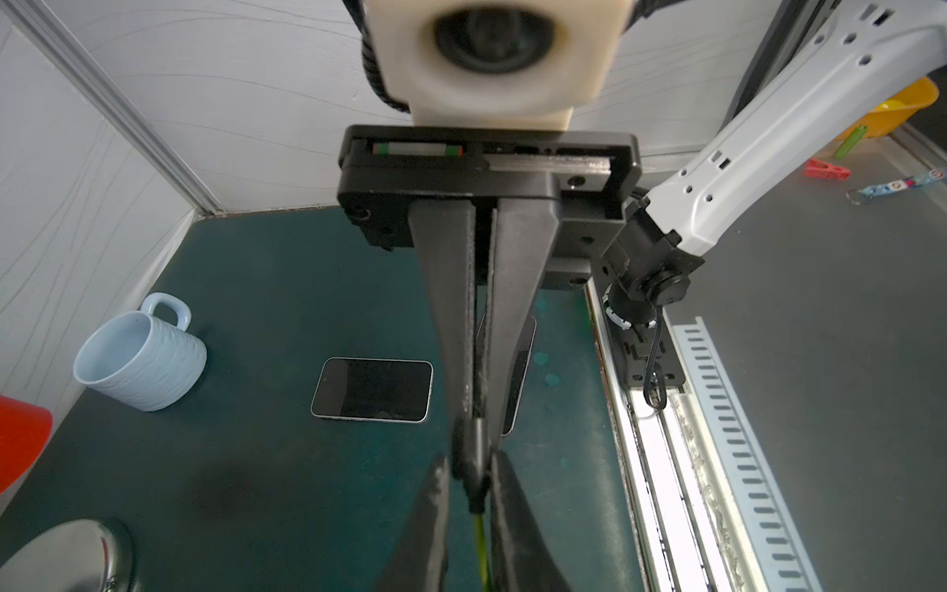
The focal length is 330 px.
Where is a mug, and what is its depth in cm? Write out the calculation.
Position in the image: (139, 360)
Opposite edges: (115, 317), (170, 403)
Size in the image = sqrt((170 - 115)^2 + (403 - 317)^2) = 102 px
Real size: about 12.3 cm
Distance from the camera = focal length * real size / size in the image = 330 * 12.3 / 102 = 39.8 cm
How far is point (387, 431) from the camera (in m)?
0.391
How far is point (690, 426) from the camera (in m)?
0.354
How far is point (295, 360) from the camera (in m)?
0.457
